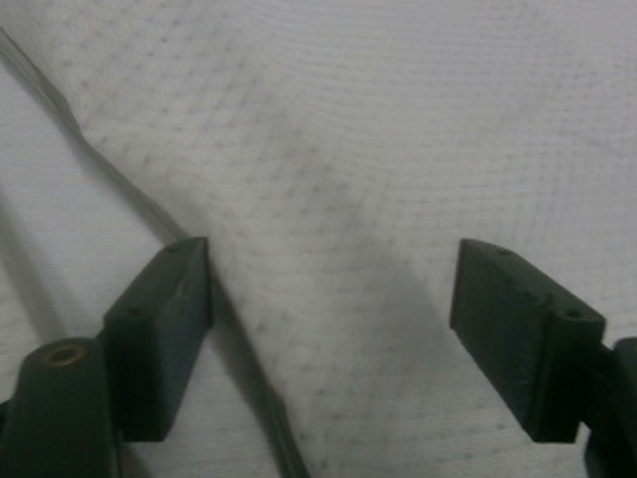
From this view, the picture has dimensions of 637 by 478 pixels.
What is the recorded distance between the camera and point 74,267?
8.8cm

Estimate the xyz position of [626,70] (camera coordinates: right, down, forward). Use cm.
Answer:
(14.1, -7.8, 20.7)

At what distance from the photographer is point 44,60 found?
0.349 ft

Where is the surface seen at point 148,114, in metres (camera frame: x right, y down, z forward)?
(-0.051, -0.037, 0.125)

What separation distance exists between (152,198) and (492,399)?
9.2 cm

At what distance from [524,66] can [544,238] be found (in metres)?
0.081

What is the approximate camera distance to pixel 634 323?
0.478 feet

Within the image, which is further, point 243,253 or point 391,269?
point 391,269

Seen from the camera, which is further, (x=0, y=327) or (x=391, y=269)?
(x=391, y=269)

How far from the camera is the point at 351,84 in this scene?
0.504ft

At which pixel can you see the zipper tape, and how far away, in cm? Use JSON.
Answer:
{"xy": [120, 188], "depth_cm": 10.0}

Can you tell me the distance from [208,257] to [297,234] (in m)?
0.035

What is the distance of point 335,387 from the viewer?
0.092m

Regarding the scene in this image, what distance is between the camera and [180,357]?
7.2 centimetres

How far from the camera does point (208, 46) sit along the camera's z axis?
13.2 cm

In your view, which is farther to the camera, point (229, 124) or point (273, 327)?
point (229, 124)

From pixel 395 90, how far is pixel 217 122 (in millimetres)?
68

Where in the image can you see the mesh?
[391,128]

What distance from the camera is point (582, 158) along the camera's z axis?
172 millimetres
